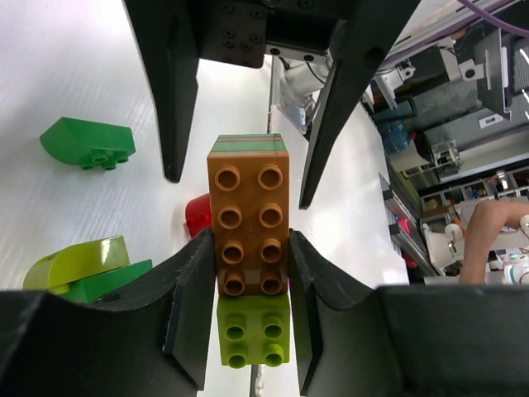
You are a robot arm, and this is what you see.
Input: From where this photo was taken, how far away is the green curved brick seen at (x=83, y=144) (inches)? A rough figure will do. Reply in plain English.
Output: The green curved brick seen at (x=83, y=144) has a depth from the camera of 8 in.
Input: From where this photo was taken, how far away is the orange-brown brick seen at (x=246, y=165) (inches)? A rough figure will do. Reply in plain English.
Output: The orange-brown brick seen at (x=246, y=165) has a depth from the camera of 5 in.
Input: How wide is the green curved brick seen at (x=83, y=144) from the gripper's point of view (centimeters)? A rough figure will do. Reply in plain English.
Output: The span of the green curved brick seen at (x=83, y=144) from edge to edge is 3 cm.
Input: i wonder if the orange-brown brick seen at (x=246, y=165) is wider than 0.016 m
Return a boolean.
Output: True
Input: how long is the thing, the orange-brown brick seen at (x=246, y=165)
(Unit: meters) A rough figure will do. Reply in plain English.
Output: Judging from the image, the orange-brown brick seen at (x=246, y=165) is about 0.07 m long.
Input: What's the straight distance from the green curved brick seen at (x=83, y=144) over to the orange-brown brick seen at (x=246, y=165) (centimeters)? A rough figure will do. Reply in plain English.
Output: Going straight from the green curved brick seen at (x=83, y=144) to the orange-brown brick seen at (x=246, y=165) covers 13 cm.
